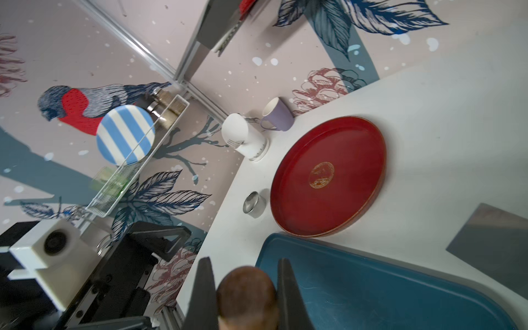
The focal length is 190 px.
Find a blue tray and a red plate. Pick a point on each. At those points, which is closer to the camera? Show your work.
Blue tray: pixel (360, 292), depth ≈ 26.9 cm
Red plate: pixel (330, 172), depth ≈ 43.6 cm
Compare the depths: 26.9 < 43.6
Closer: blue tray
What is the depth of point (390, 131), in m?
0.384
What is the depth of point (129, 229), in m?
0.241
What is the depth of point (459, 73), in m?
0.341
